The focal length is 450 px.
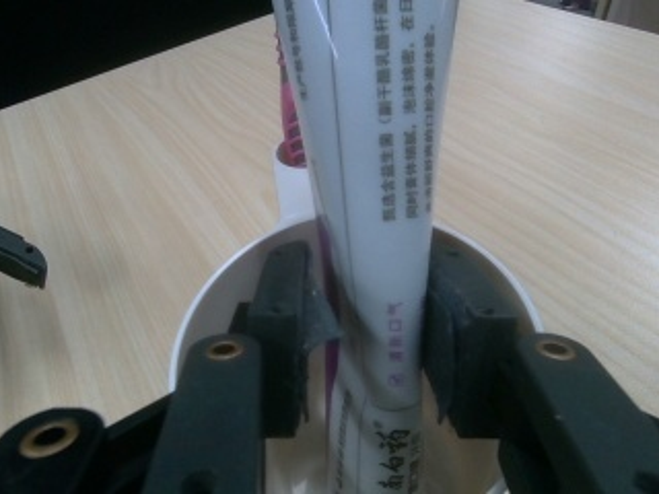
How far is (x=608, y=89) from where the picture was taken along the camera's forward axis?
1.067ft

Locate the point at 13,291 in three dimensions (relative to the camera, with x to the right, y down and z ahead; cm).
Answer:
(-17.8, 2.5, 24.7)

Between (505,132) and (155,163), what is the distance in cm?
24.3

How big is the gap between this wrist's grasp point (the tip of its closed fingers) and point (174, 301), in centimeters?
14.8

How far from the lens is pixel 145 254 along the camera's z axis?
10.08 inches

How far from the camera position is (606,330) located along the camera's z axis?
0.641ft

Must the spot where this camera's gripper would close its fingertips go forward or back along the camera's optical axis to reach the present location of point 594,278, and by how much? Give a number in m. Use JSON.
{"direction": "forward", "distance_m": 0.102}

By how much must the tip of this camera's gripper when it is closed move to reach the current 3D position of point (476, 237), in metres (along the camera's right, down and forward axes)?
(0.071, -0.011, 0.126)

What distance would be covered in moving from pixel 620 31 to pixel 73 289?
463 mm

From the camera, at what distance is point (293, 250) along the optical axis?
0.313 feet

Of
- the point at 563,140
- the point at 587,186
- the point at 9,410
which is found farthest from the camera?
the point at 563,140

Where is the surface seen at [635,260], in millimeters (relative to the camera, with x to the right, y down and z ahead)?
(149, 6, 220)

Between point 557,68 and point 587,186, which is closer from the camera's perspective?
point 587,186

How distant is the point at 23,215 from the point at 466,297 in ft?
1.034

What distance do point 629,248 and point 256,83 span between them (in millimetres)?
300

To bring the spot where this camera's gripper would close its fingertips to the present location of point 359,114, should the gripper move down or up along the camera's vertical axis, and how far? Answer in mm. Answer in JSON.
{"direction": "up", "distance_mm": 26}

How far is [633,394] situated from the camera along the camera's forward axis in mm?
175

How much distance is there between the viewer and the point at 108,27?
48.0 cm

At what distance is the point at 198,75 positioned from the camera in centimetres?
40.4

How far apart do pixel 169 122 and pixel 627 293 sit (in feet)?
1.066

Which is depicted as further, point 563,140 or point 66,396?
point 563,140

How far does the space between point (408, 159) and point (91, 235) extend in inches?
10.15

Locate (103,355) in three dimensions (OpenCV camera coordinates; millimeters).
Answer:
(-108, 52, 212)

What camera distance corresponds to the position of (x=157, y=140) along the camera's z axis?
1.104 ft

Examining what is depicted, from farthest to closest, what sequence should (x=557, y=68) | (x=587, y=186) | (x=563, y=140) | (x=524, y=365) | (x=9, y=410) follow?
(x=557, y=68), (x=563, y=140), (x=587, y=186), (x=9, y=410), (x=524, y=365)

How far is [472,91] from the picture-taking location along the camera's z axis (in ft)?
1.117

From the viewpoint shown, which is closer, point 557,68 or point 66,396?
point 66,396
